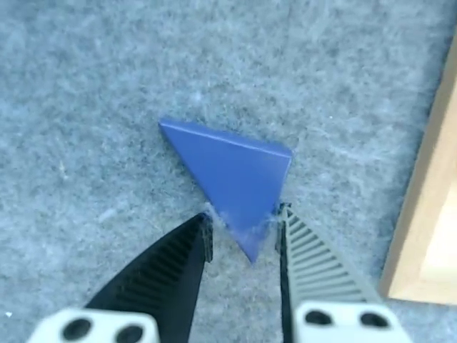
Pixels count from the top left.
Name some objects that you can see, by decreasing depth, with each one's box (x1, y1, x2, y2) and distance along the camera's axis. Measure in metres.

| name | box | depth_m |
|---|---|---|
| wooden tray | [380, 36, 457, 304] | 0.120 |
| blue triangle block | [159, 119, 291, 262] | 0.110 |

